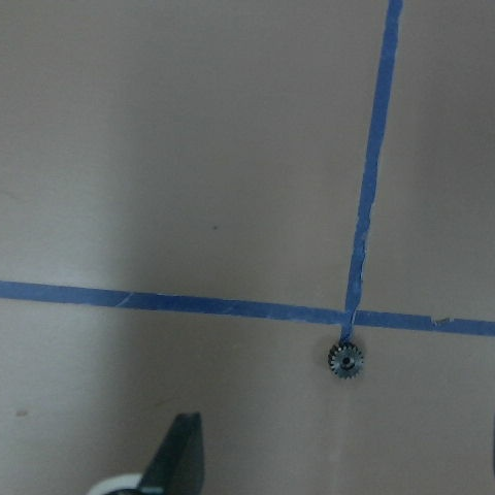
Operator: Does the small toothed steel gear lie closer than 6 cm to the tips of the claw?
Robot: Nope
